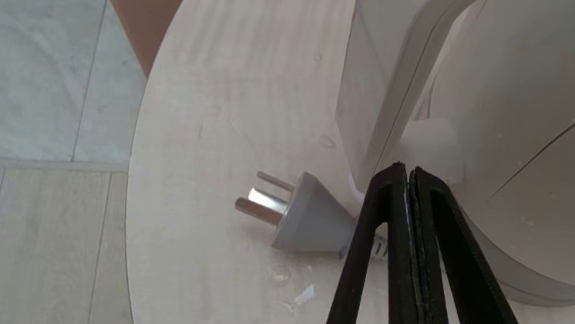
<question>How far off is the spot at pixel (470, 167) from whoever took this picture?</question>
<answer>183 millimeters.</answer>
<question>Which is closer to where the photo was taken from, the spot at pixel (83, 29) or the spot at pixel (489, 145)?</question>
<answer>The spot at pixel (489, 145).</answer>
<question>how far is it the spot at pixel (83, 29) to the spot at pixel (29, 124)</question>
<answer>254 millimeters.</answer>
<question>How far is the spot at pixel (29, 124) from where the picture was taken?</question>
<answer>1150 millimeters.</answer>
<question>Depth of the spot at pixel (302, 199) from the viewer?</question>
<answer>224 millimeters.</answer>
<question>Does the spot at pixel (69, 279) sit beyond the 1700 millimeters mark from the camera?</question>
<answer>Nope.</answer>
